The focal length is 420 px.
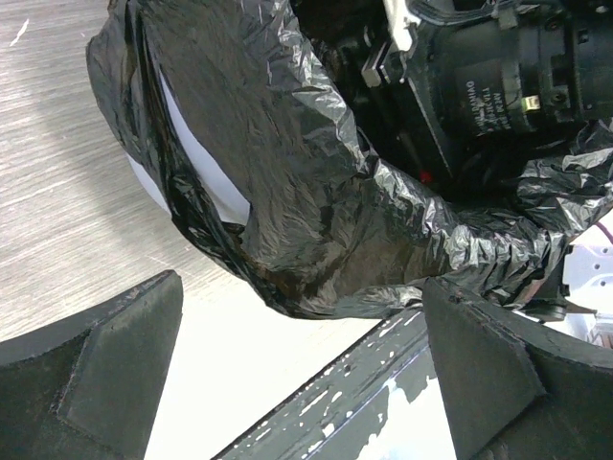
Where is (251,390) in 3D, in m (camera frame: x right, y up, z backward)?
(-0.052, -0.151, -0.387)

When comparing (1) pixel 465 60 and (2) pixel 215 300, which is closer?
(1) pixel 465 60

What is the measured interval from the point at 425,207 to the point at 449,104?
0.218 feet

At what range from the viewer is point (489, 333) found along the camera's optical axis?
0.310ft

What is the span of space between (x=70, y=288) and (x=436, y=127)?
0.283m

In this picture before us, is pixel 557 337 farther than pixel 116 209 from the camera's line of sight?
No

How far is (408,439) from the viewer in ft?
1.607

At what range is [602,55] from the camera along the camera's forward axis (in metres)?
0.148

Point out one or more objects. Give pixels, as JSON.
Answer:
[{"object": "trash bin", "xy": [199, 168]}, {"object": "trash bag", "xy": [305, 192]}]

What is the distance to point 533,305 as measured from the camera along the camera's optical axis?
0.483m

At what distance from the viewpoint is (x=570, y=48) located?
153 millimetres

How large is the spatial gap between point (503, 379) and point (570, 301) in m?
0.446

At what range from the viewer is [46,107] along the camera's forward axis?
0.311 meters

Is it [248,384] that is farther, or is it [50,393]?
[248,384]

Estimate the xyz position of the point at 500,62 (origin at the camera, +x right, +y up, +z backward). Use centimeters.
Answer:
(7.9, 6.8, -16.8)

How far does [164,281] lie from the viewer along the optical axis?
0.434ft

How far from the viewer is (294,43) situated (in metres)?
0.135
